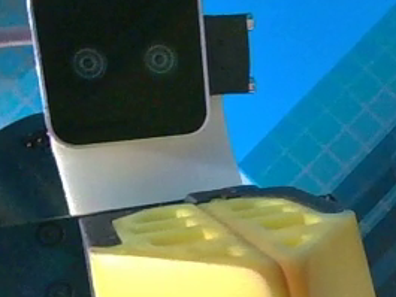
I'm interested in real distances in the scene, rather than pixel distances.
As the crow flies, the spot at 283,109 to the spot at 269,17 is 12 cm.
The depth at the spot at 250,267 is 8 cm.
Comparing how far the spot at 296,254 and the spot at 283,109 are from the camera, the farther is the spot at 283,109.
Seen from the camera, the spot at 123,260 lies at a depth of 9 cm.
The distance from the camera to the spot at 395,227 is 72 cm.
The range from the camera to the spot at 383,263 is 71 cm.
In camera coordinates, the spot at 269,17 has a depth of 78 cm.
